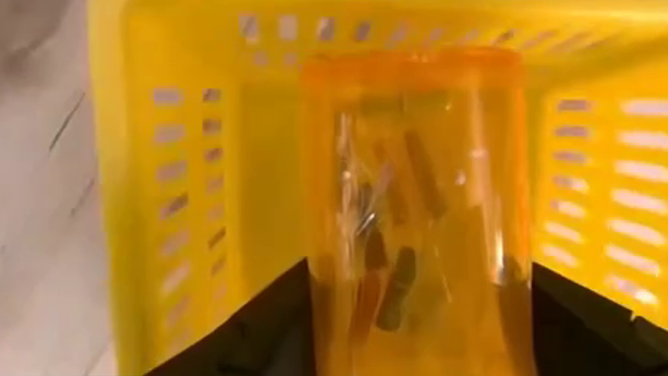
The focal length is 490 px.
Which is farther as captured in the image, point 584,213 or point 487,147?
point 584,213

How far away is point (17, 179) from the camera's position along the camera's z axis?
5.30 inches

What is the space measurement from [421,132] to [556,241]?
0.089 metres

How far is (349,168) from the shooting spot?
7.6 cm

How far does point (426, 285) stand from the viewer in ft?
0.247

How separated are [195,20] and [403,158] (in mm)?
47

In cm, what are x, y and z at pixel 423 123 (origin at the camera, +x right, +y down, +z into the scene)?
(1.4, -1.0, 7.4)

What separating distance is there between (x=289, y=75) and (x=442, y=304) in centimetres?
7.6

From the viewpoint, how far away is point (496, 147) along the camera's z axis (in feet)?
0.244

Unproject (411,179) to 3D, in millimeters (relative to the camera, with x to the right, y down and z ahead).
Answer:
(12, -1, 74)

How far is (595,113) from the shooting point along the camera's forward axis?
12.2cm

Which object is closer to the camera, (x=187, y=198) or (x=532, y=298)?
(x=532, y=298)

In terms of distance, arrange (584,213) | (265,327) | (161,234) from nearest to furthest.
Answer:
(265,327), (161,234), (584,213)

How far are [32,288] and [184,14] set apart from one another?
9.6cm

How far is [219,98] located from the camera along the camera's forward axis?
127 millimetres

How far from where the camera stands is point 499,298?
76 millimetres

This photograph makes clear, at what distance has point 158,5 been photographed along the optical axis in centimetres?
8.3
